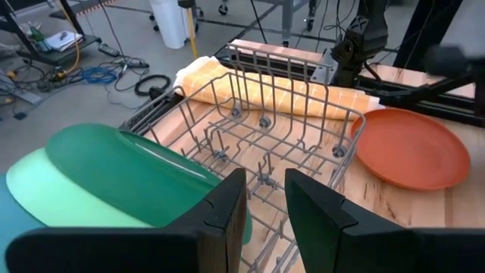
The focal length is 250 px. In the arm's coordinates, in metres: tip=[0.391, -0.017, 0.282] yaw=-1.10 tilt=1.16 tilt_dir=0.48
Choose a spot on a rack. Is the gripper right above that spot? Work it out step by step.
Rack: at (280, 130)
Going straight down, the gripper lands: below the image
Offset right in the image ≈ 0.062 m
Offset up in the image ≈ 0.344 m
Image right, in the arm's axes = (cos(yaw), sin(yaw)) = (cos(-1.10), sin(-1.10)) = (0.454, -0.891)
Image up, in the arm's axes = (-sin(yaw), cos(yaw)) = (0.891, 0.454)
Move = offset right * image right + offset up * image up = 0.062 * (0.454, -0.891) + 0.344 * (0.891, 0.454) = (0.335, 0.101) m
Goal = tip + move = (0.391, -0.017) + (0.335, 0.101) = (0.726, 0.084) m
Distance to move = sqrt(0.335^2 + 0.101^2) = 0.350 m
Lined up (within 0.02 m)? 0.350 >= 0.02, so no
